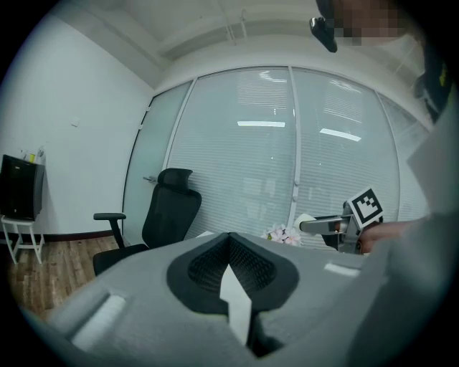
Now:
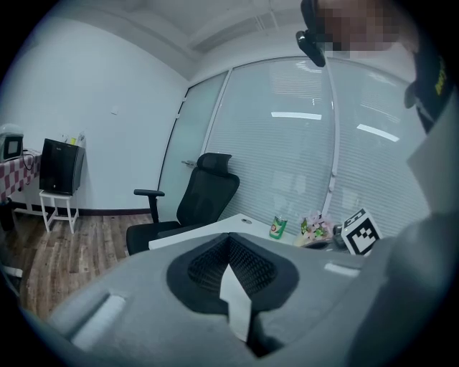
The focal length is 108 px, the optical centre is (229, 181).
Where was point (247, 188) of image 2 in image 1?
[211, 203]
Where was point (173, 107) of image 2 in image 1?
[136, 117]
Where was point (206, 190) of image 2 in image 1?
[169, 209]
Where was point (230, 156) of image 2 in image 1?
[191, 171]
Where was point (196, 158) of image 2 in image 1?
[157, 174]
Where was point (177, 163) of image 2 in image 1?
[139, 180]
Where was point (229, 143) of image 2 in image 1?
[191, 157]
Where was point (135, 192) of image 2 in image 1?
[94, 217]
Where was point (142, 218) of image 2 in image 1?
[110, 240]
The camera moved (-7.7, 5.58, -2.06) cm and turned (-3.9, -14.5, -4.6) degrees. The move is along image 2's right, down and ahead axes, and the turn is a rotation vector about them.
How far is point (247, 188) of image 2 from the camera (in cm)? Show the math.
Match in image 1: (211, 203)
Lens distortion: small
Without the rotation = (211, 203) rotated by (3.9, 14.5, 4.6) degrees = (237, 195)
Parallax in x = 237 - 247 = -10 px
Pixels from centre = 237 - 229 = 8 px
Depth = (focal length × move right - pixels from centre × move ahead) / parallax = (108 × (-7.7) - 8 × (-2.06)) / (-10) = (-831.6 - (-16.48)) / (-10) = -815.12 / (-10) = 81.5 cm
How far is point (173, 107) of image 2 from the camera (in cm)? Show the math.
Match in image 1: (136, 117)
Lens distortion: too large to triangulate
Estimated depth ≈ 147.5 cm
